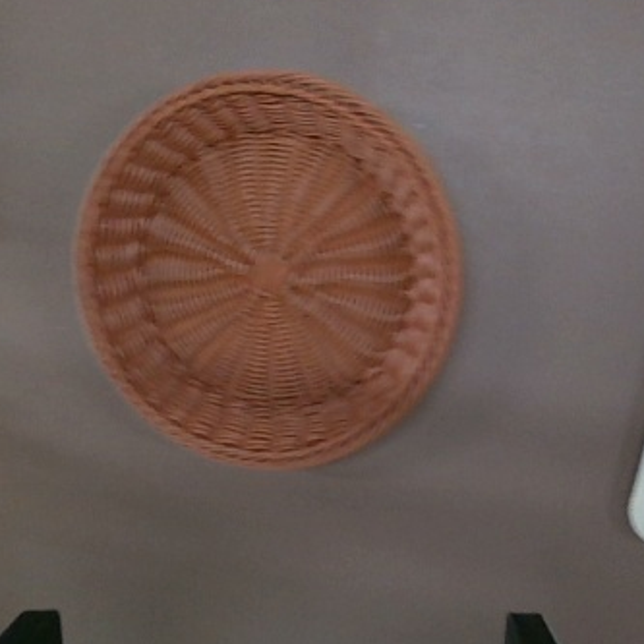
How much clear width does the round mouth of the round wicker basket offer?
27.6 centimetres
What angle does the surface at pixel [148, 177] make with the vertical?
37 deg
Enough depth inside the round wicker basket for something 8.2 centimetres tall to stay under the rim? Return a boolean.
false
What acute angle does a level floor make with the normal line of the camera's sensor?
78 deg
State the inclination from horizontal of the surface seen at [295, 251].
1 deg
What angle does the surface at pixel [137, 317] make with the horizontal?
47 deg
